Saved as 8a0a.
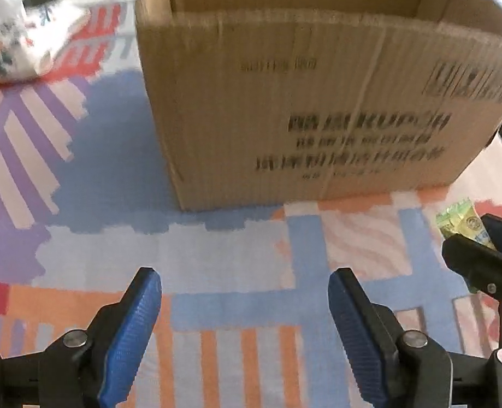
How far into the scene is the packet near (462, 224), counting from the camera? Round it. ~0.15 m
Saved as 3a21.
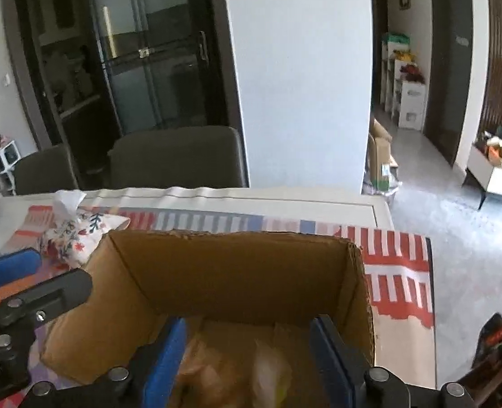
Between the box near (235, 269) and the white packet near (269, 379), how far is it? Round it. ~0.12 m
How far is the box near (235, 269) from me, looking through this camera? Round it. ~0.25 m
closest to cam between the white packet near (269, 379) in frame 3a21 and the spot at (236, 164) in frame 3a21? the white packet near (269, 379) in frame 3a21
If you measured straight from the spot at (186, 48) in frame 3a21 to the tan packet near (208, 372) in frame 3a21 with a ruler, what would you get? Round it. ~1.38 m
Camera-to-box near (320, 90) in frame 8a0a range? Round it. ~0.15 m
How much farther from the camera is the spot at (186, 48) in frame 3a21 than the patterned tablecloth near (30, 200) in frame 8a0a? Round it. 0.97 m
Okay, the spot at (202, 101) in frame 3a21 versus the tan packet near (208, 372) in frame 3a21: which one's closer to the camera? the tan packet near (208, 372) in frame 3a21
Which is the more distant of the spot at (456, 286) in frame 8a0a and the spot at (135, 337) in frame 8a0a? the spot at (456, 286) in frame 8a0a
